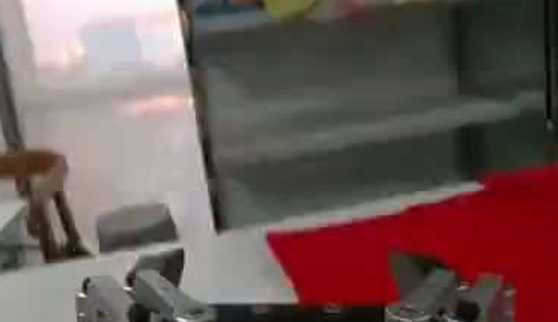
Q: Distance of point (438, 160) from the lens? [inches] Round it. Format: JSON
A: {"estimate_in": 71}
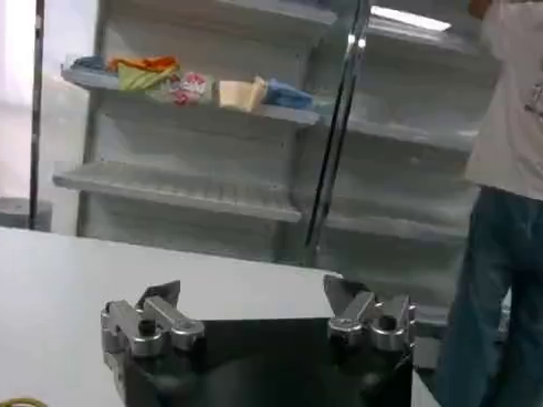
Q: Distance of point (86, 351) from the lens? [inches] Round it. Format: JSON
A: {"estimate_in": 14}
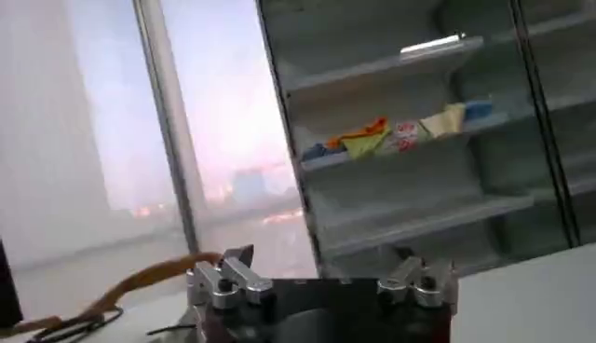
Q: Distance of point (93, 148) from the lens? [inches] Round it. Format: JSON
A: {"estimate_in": 72}
